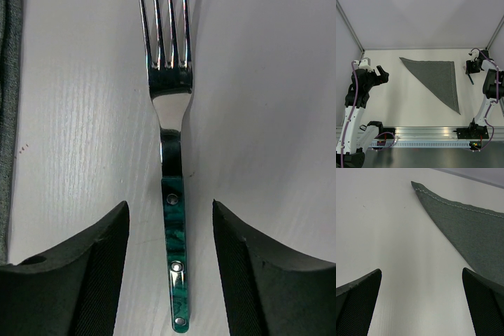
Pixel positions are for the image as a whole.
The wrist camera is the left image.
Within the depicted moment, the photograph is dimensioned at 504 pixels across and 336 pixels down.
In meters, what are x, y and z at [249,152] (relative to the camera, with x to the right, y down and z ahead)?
(0.045, -0.009, 0.150)

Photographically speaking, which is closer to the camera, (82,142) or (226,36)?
(226,36)

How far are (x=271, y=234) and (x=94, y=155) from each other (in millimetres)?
117

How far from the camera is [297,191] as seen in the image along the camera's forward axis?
0.153 m

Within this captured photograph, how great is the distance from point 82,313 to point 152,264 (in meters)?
0.116

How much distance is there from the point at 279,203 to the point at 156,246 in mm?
81

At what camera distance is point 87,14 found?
0.140m

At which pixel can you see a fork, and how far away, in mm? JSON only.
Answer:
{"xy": [174, 211], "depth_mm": 156}

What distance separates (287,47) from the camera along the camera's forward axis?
0.132 meters

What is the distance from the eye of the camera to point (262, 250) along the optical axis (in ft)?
0.274

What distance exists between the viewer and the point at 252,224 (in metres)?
0.163

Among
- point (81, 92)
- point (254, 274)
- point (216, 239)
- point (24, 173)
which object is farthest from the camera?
point (24, 173)

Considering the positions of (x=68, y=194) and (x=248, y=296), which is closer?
(x=248, y=296)

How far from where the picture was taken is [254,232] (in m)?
0.101

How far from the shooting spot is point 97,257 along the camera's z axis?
0.083 m

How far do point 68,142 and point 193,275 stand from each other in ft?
0.381

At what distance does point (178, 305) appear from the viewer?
0.180 metres

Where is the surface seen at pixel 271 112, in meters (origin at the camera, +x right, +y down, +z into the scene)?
(0.055, -0.029, 0.142)
